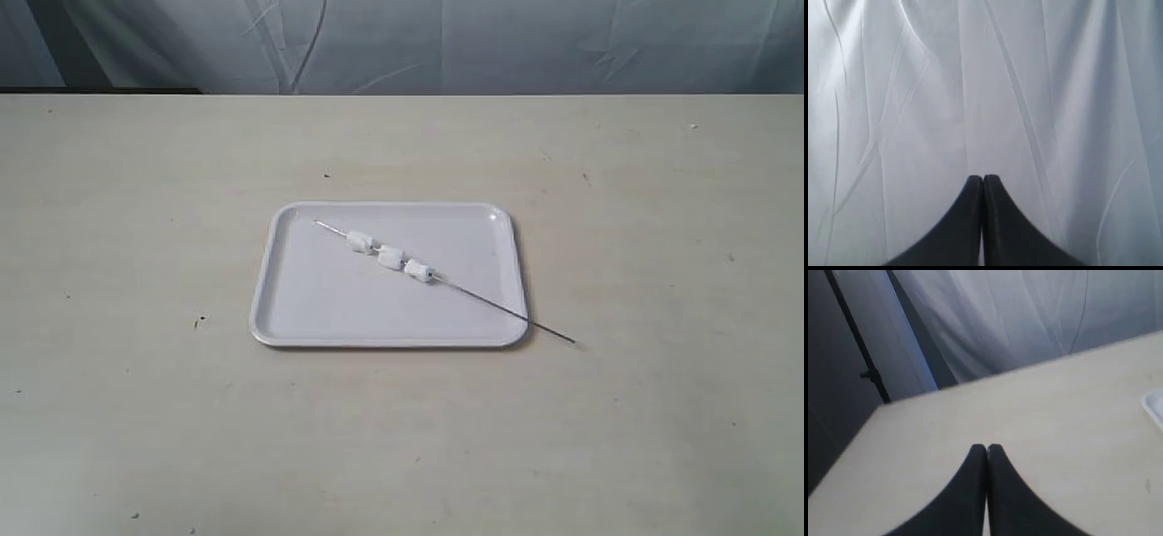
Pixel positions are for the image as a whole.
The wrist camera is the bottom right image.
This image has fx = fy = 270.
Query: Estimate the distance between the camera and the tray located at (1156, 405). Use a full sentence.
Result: In camera coordinates, the tray located at (1156, 405) has a depth of 16.8 in.
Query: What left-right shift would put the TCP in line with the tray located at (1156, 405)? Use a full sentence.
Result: The left-right offset of the tray located at (1156, 405) with respect to the end effector is 10.4 in right.
